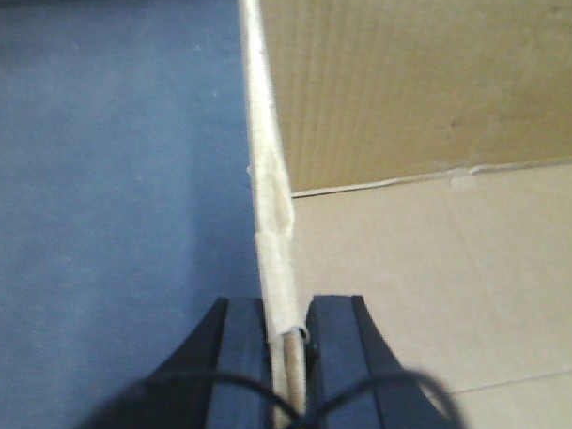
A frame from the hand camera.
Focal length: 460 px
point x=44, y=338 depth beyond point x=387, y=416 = 0.390 m
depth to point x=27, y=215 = 0.545 m
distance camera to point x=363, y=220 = 0.335 m
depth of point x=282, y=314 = 0.096 m
